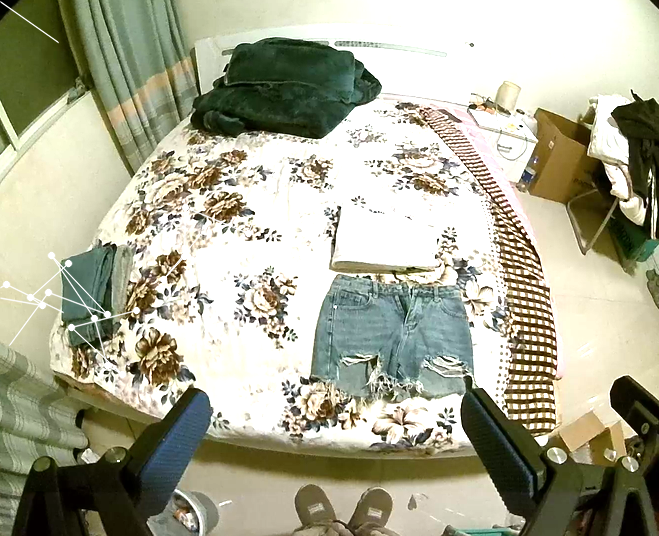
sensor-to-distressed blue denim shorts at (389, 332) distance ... 83.0cm
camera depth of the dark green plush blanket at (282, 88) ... 140.3cm
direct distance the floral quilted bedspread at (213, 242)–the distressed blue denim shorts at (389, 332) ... 67.8cm
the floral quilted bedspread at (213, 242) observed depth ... 103.2cm
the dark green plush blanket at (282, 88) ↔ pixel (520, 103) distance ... 175.2cm
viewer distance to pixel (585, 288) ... 149.4cm
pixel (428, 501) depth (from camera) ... 91.1cm
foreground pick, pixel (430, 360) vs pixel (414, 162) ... pixel (430, 360)
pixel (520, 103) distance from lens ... 173.6cm
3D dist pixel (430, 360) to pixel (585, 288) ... 160.8cm
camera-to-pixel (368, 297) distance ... 89.0cm
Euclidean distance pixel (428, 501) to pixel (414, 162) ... 147.0cm
